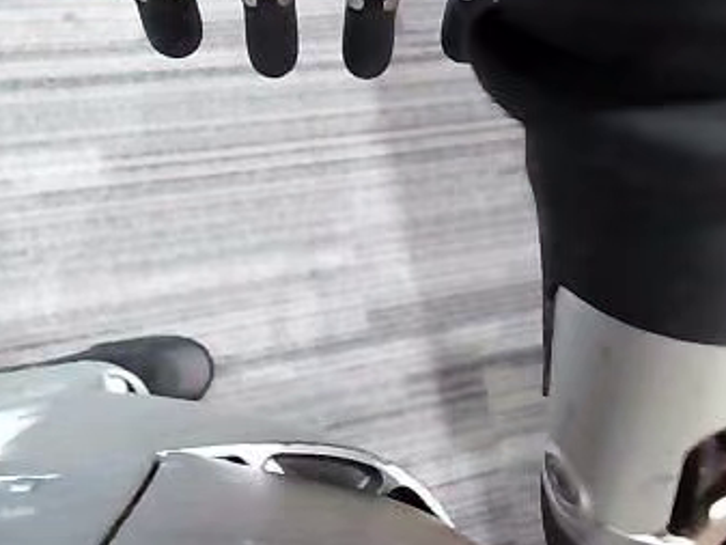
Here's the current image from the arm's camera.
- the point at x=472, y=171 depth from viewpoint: 69.6 cm
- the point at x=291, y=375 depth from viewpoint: 60.7 cm
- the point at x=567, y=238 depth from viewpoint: 6.9 cm
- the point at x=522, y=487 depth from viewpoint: 65.5 cm
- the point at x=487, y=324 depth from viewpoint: 67.2 cm
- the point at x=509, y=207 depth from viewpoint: 70.2 cm
